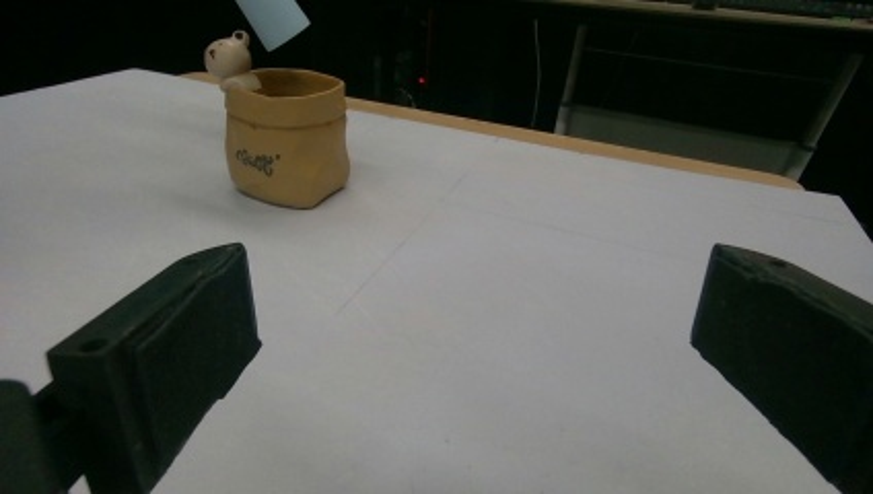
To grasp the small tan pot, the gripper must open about 0.076m.
